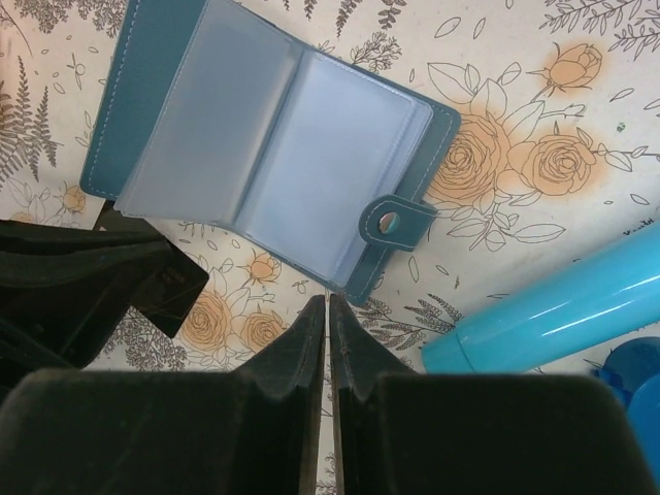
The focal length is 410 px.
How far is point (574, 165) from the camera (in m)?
0.172
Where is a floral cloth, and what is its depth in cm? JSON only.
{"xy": [549, 174], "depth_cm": 17.6}
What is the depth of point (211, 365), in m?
0.248
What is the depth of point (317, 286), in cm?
21.8
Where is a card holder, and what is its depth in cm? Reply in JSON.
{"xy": [281, 144], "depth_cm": 20.1}
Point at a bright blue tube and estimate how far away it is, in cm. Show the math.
Location: (601, 298)
Edges: (536, 283), (571, 353)
Size in pixels = sqrt((571 - 536)**2 + (353 - 283)**2) = 78 px
True size ~ 3.0 cm
Depth = focal length * true size / size in pixels = 410 * 3.0 / 78 = 15.8 cm
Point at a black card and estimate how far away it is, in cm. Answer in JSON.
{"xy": [166, 299], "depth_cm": 25.0}
